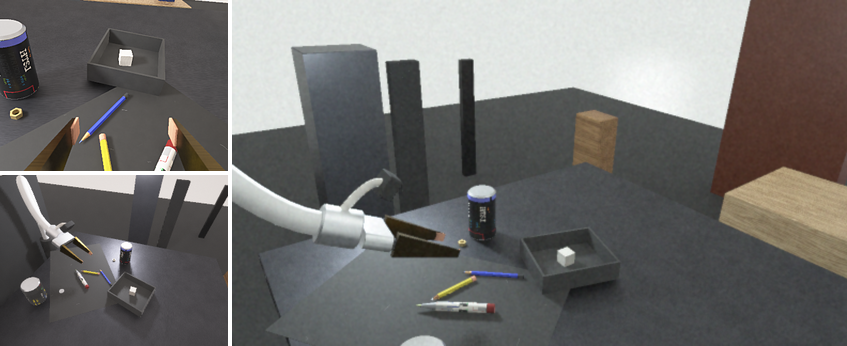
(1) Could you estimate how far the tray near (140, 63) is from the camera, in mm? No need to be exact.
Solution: Looks like 426 mm.
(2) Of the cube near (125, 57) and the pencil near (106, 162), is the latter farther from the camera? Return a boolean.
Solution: false
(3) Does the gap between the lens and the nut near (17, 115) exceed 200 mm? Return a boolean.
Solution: true
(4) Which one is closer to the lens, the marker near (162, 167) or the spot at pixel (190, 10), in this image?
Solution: The marker near (162, 167), by the look of it.
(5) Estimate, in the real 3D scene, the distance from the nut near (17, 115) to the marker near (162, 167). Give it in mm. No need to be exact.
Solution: It comes to 228 mm.
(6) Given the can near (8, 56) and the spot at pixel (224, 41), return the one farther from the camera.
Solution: It would be the spot at pixel (224, 41).
